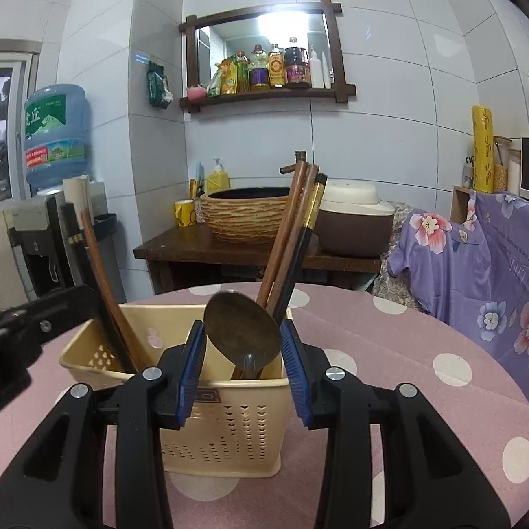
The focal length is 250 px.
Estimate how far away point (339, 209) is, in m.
0.562
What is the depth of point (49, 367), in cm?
28.5
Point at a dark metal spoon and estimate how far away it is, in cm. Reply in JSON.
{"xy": [243, 330], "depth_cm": 12.0}
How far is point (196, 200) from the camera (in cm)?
103.7
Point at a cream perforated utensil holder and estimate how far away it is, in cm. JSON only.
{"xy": [227, 427], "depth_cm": 12.5}
